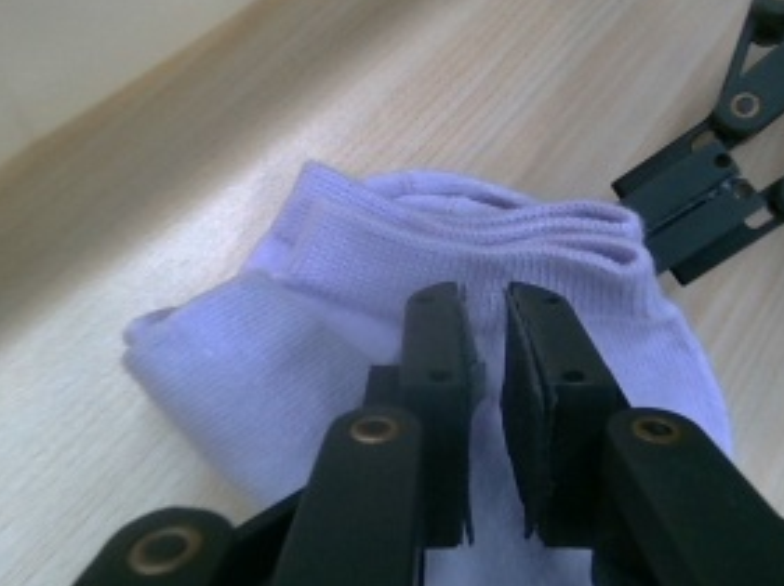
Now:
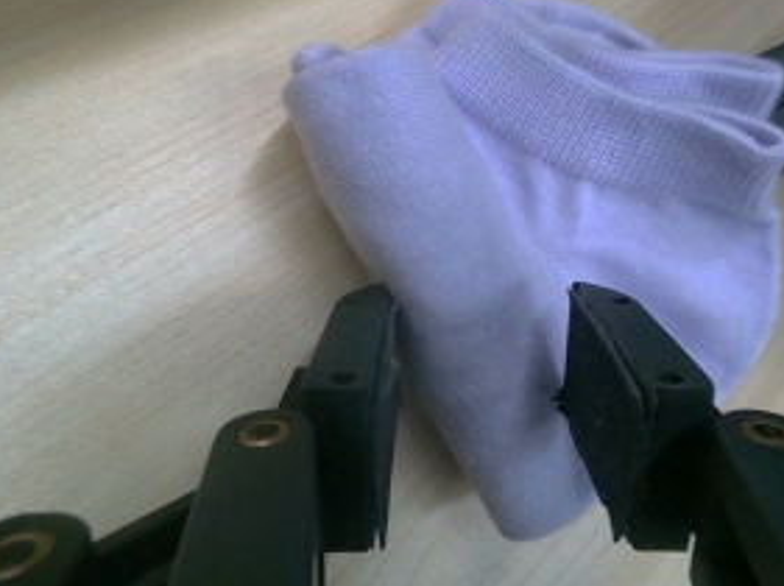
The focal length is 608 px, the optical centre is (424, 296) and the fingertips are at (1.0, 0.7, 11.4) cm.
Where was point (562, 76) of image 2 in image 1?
[415, 248]
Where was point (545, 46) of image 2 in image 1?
[393, 224]
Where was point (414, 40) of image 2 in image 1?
[266, 250]
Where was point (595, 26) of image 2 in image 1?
[458, 190]
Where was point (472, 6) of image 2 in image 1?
[315, 202]
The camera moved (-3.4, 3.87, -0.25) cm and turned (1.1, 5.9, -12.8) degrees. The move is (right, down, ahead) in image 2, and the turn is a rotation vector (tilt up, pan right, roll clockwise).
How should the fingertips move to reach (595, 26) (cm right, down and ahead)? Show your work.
In image 1: (458, 190)
Lens distortion: small
Corrected for the turn = (458, 190) rotated by (-1.1, -5.9, 12.8) degrees = (417, 205)
Shift in y = 205 − 26 = 179 px
Pixels from centre = 205 − 296 = -91 px
Depth = (focal length × move down − pixels from centre × move ahead) ÷ shift = (608 × 3.87 − (-91) × (-0.25)) ÷ 179 = (2352.96 − 22.75) ÷ 179 = 2330.21 ÷ 179 = 13.0 cm
Right of the camera = (x − centre x) × depth ÷ focal length = (595 − 424) × 13.0 ÷ 608 = 3.7 cm
Down from the camera = (y − centre y) × depth ÷ focal length = (26 − 296) × 13.0 ÷ 608 = -5.8 cm
Offset = (right, down, depth) − fingertips = (3.7, -5.8, 13.0) − (1.0, 0.7, 11.4) = (2.7, -6.5, 1.6) cm
Between the fingers? no
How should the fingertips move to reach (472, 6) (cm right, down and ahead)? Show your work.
In image 1: (315, 202)
Lens distortion: small
Corrected for the turn = (315, 202) rotated by (-1.1, -5.9, 12.8) degrees = (273, 183)
Shift in x = 273 − 472 = -199 px
Pixels from centre = 273 − 424 = -151 px
Depth = (focal length × move right − pixels from centre × move ahead) ÷ shift = (608 × (-3.4) − (-151) × (-0.25)) ÷ (-199) = (-2067.2 − 37.75) ÷ (-199) = -2104.95 ÷ (-199) = 10.6 cm
Right of the camera = (x − centre x) × depth ÷ focal length = (472 − 424) × 10.6 ÷ 608 = 0.8 cm
Down from the camera = (y − centre y) × depth ÷ focal length = (6 − 296) × 10.6 ÷ 608 = -5.1 cm
Offset = (right, down, depth) − fingertips = (0.8, -5.1, 10.6) − (1.0, 0.7, 11.4) = (-0.2, -5.8, -0.8) cm
Between the fingers? no
